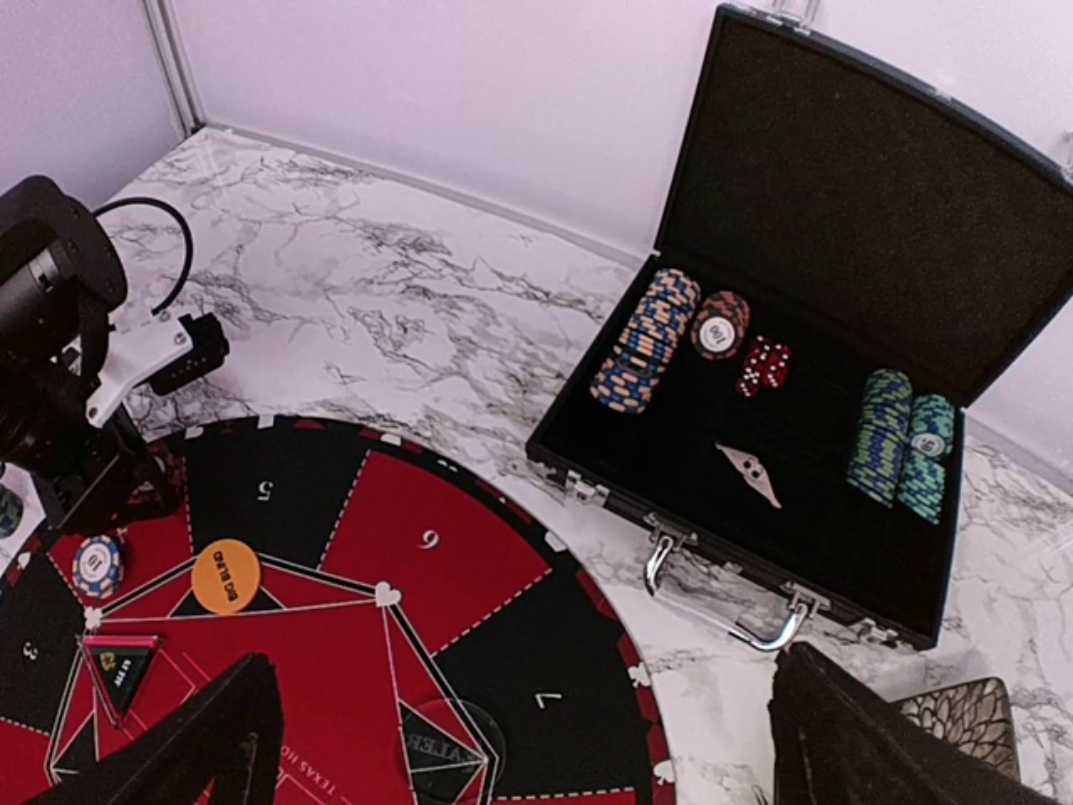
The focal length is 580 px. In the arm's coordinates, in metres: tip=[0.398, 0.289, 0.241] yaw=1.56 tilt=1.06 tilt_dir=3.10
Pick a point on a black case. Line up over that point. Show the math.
Black case: pixel (889, 230)
Going straight down, the gripper lands at: (504, 732)
Error right in the picture: about 0.257 m
Error up in the picture: about 0.271 m
Picture right, in the arm's axes = (cos(yaw), sin(yaw)) = (cos(1.56), sin(1.56)) = (0.011, 1.000)
Picture up, in the arm's axes = (-sin(yaw), cos(yaw)) = (-1.000, 0.011)
Move = error right * picture right + error up * picture up = 0.257 * (0.011, 1.000) + 0.271 * (-1.000, 0.011) = (-0.268, 0.260) m
New position = tip + move = (0.398, 0.289) + (-0.268, 0.260) = (0.130, 0.549) m
Length of the move = sqrt((-0.268)^2 + 0.260^2) = 0.373 m
Lined up before moving (within 0.02 m)? 0.373 >= 0.02, so no
